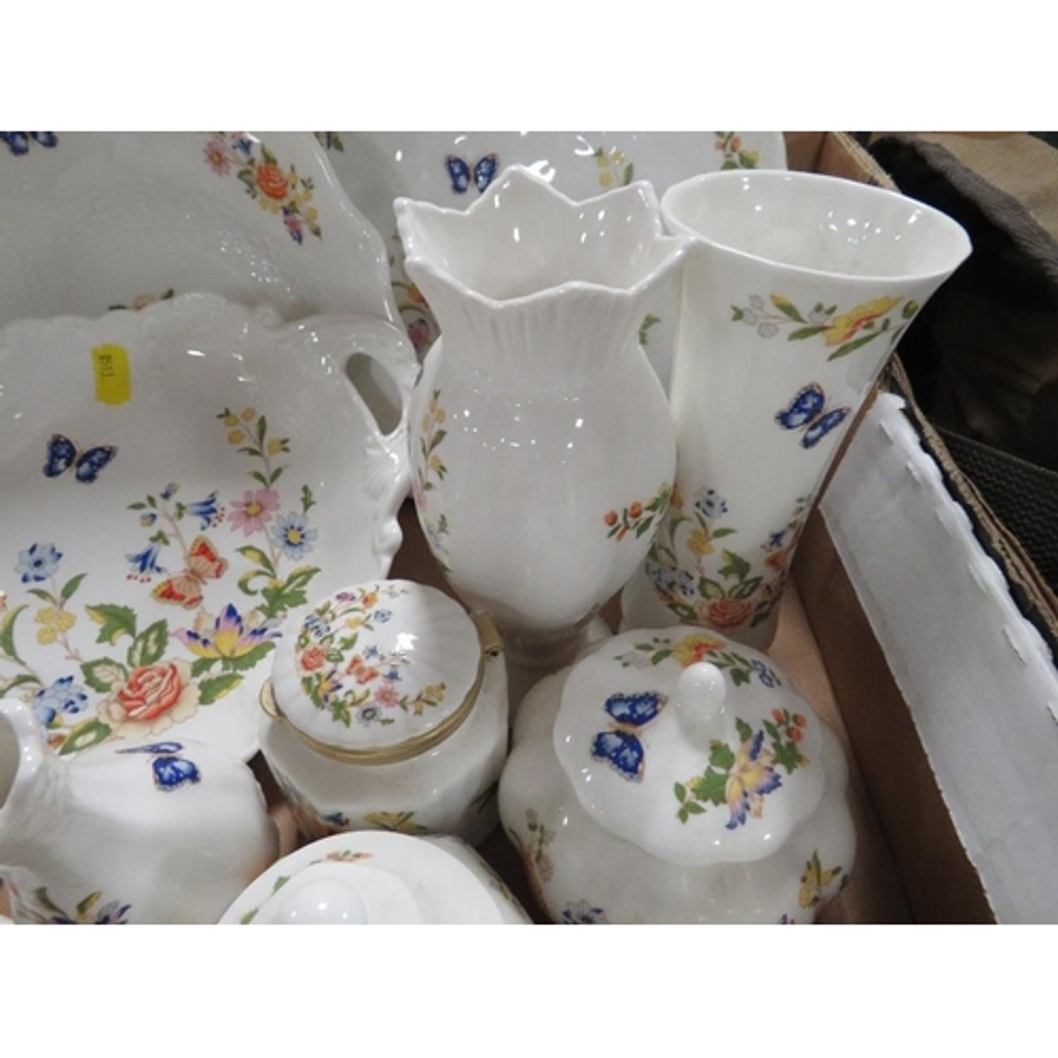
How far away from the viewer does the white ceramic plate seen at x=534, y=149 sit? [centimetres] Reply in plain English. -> Looks like 54.2 cm.
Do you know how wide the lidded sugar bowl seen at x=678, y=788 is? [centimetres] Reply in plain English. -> Looks like 10.8 cm.
